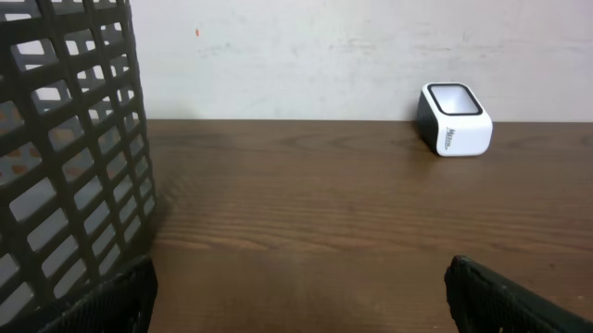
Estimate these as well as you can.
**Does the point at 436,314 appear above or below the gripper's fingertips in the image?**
In the image, the point at 436,314 is below the gripper's fingertips.

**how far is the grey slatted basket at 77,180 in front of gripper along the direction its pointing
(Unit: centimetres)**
Still 9.8 centimetres.

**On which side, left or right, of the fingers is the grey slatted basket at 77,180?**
For the grey slatted basket at 77,180, it's left.

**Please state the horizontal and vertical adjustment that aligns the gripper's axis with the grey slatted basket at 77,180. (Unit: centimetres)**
You'd move 14.3 centimetres to the left and 2.1 centimetres down.

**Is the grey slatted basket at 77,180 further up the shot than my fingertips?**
Yes.

